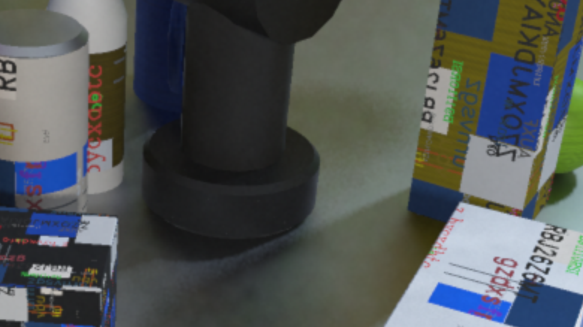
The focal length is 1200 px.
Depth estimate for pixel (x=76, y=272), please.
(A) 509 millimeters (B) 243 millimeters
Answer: (A) 509 millimeters
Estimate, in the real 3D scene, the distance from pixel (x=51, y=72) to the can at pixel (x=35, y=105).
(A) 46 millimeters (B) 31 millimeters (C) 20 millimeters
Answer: (C) 20 millimeters
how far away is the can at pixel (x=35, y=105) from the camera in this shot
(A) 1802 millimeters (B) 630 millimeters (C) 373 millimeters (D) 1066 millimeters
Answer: (B) 630 millimeters
